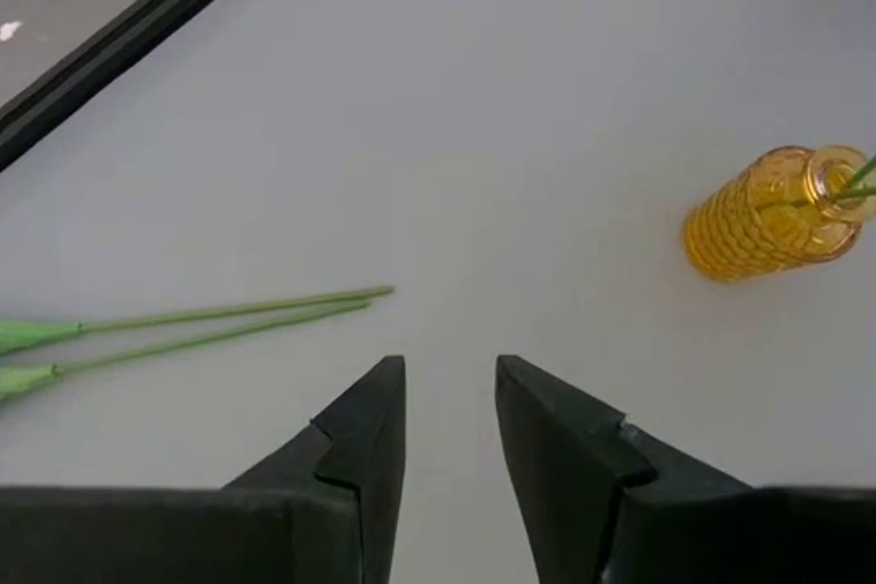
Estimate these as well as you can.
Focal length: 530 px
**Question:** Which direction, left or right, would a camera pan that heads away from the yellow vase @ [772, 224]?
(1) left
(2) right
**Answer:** 1

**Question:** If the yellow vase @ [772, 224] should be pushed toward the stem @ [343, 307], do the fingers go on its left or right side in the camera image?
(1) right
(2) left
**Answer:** 1

